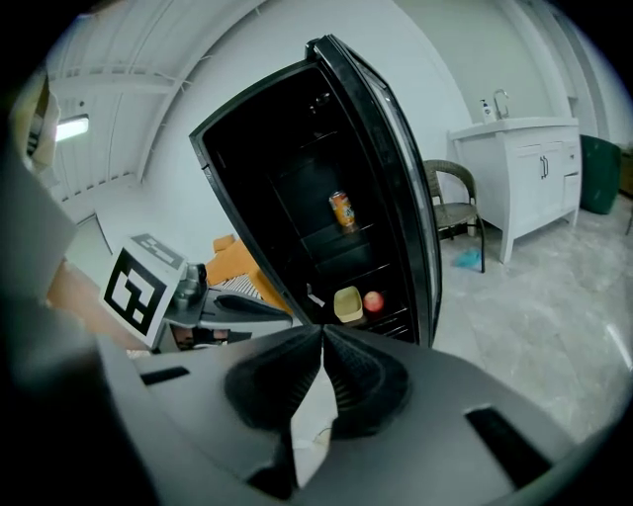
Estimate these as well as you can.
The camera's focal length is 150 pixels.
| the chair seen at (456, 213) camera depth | 63.5 centimeters |
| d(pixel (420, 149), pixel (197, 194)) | 231.1 centimeters |
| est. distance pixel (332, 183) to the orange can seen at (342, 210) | 16.5 centimeters |
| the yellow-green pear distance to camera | no yellow-green pear in view |
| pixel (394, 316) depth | 52.2 centimeters |
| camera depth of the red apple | 53.0 centimeters |
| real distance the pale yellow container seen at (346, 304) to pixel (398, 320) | 23.0 centimeters |
